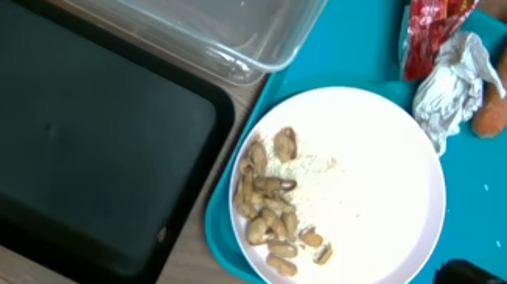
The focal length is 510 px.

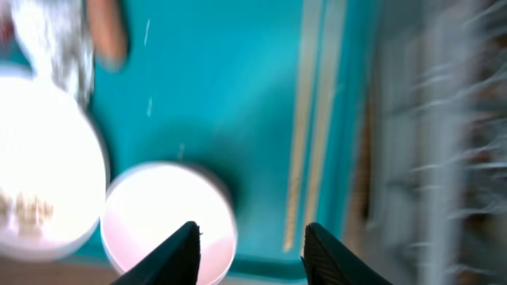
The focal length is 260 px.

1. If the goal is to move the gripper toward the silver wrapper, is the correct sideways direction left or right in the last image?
left
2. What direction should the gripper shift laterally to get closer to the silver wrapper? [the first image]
right
